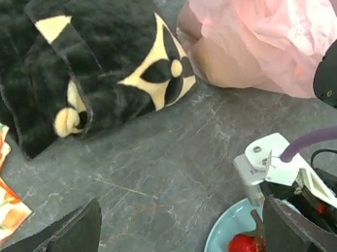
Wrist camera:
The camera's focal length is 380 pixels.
| fingertips → the black patterned cloth at (x=77, y=52) | 384mm |
